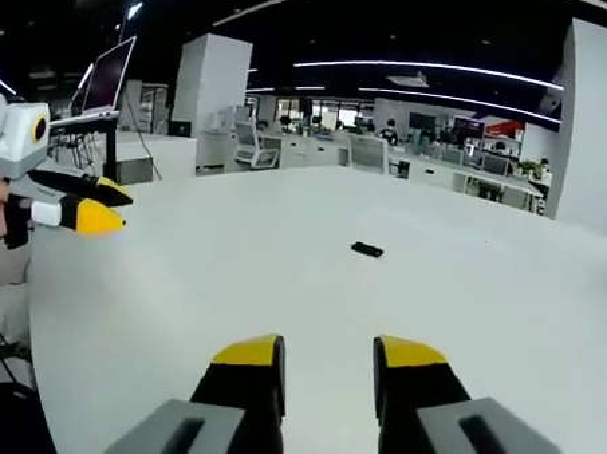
The camera is separated from pixel <425, 51> by 3.61 m.
The picture puts pixel <274, 324> at a depth of 0.23 m.
Pixel <275, 208> sits 0.54 m from the camera.
By my estimate, pixel <351, 107> is 4.94 m from the camera.
Looking through the camera, pixel <264, 110> is about 5.43 m away.
Out of pixel <322, 114> and pixel <103, 251>, closest to the camera is pixel <103, 251>.
Pixel <322, 114> and pixel <351, 107> sit about 0.59 m from each other.
